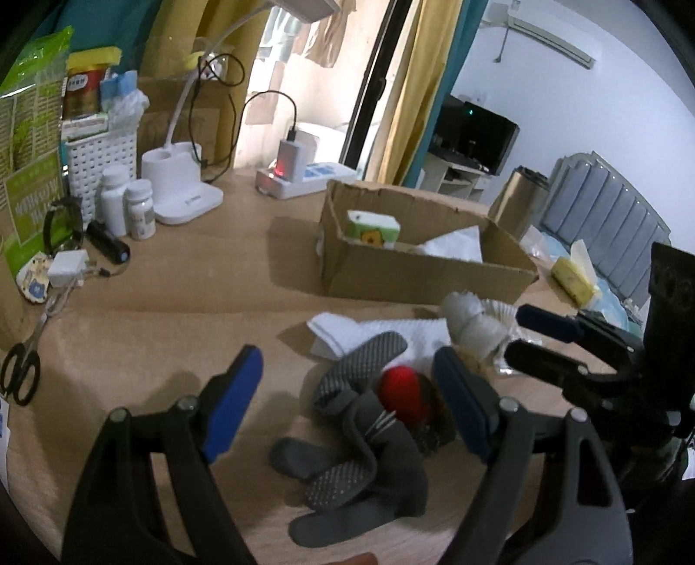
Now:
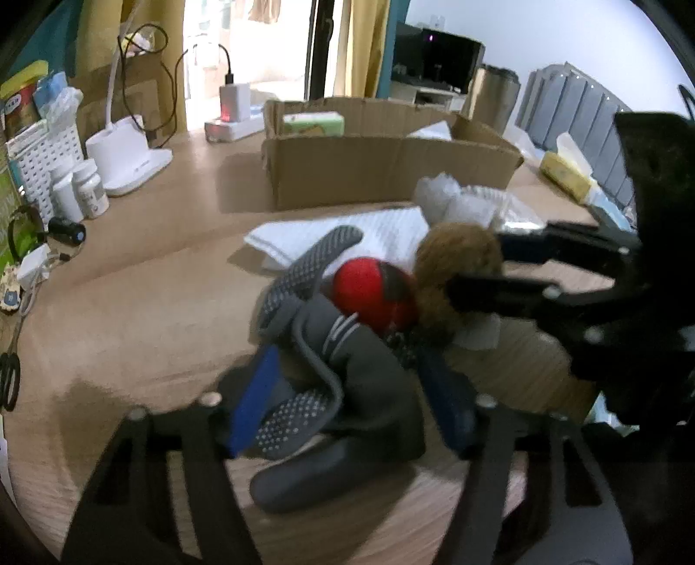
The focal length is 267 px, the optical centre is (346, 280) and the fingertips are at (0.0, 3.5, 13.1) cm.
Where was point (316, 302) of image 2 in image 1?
[367, 397]
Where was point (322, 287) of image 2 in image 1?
[372, 385]
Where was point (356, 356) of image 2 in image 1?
[392, 443]
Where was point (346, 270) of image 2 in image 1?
[393, 376]
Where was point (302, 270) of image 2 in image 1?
[359, 368]
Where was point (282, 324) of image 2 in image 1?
[338, 409]
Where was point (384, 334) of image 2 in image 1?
[413, 428]
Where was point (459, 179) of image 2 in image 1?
[482, 295]
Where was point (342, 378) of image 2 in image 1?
[378, 456]
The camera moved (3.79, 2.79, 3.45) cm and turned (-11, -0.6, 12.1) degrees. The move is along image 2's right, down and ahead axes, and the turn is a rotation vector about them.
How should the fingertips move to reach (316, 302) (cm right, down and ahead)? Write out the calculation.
Same point in image 1: (367, 397)
Lens distortion: small
With the camera's turn undone = (367, 397) rotated by (11, 0.6, -12.1) degrees = (386, 334)
Parallax in x = 386 - 316 = 70 px
Pixels from centre = 386 - 346 = 40 px
Depth = (focal length · move right - pixels from centre · move ahead) / parallax = (267 · 3.79 - 40 · 3.45) / 70 = (1011.93 - 138) / 70 = 873.93 / 70 = 12.5 cm
Right of the camera = (x - centre x) · depth / focal length = (316 - 346) · 12.5 / 267 = -1.4 cm
Down from the camera = (y - centre y) · depth / focal length = (302 - 280) · 12.5 / 267 = 1.0 cm
Offset = (right, down, depth) - fingertips = (-1.4, 1.0, 12.5) - (0.0, 3.5, 13.1) = (-1.4, -2.5, -0.6) cm
Between the fingers? no
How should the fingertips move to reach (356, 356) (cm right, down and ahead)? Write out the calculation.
Same point in image 1: (392, 443)
Lens distortion: too large to triangulate
Estimated depth ≈ 11.1 cm
Right of the camera = (x - centre x) · depth / focal length = (356 - 346) · 11.1 / 267 = 0.4 cm
Down from the camera = (y - centre y) · depth / focal length = (356 - 280) · 11.1 / 267 = 3.2 cm
Offset = (right, down, depth) - fingertips = (0.4, 3.2, 11.1) - (0.0, 3.5, 13.1) = (0.4, -0.3, -2.0) cm
Between the fingers? yes
